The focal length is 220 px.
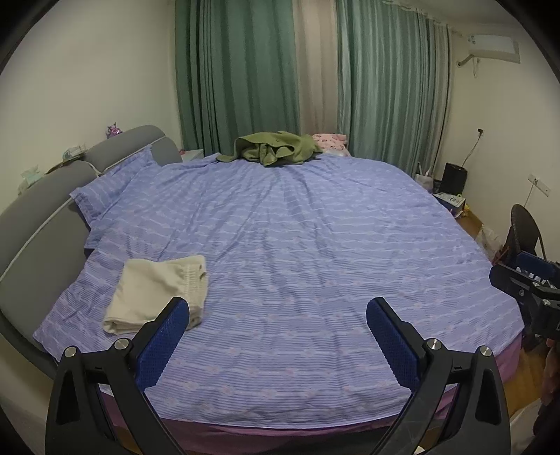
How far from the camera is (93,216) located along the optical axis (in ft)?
2.30

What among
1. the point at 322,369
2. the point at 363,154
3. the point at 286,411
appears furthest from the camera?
the point at 363,154

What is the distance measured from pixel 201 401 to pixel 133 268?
45.6cm

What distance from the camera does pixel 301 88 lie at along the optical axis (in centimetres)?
188.2

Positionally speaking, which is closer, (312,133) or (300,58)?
(300,58)

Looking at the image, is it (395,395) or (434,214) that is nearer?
(395,395)

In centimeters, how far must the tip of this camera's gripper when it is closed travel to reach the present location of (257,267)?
53.0

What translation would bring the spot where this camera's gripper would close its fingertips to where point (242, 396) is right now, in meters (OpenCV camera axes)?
(-0.073, 0.290, 0.219)

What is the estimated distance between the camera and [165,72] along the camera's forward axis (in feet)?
5.29

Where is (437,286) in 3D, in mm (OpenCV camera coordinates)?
(527, 162, 553)

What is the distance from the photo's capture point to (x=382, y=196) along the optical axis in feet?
3.44

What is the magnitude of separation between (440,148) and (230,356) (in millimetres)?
3192

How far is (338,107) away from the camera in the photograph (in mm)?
1947

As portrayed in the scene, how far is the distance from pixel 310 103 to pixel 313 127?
285mm

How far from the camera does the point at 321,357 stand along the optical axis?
42.7 centimetres

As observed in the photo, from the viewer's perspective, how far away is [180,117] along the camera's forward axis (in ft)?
6.74

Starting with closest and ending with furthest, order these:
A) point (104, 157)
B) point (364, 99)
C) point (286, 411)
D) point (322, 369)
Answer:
point (286, 411), point (322, 369), point (104, 157), point (364, 99)

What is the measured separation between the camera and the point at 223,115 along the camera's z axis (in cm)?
203.3

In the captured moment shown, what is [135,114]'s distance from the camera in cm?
133.1

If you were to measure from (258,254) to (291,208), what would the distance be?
0.999 ft

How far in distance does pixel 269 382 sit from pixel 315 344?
0.465ft

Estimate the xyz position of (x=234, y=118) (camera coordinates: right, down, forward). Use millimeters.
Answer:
(-478, -1303, 2080)

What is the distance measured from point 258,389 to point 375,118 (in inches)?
99.59

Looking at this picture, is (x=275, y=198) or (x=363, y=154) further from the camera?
(x=363, y=154)

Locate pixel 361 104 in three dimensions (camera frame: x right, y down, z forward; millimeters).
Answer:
(909, -1438, 1880)

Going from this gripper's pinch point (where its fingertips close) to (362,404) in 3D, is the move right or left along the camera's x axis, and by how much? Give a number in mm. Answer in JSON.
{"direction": "right", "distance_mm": 184}

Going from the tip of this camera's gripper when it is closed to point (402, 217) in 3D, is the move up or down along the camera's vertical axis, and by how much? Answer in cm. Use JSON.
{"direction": "up", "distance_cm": 12.5}
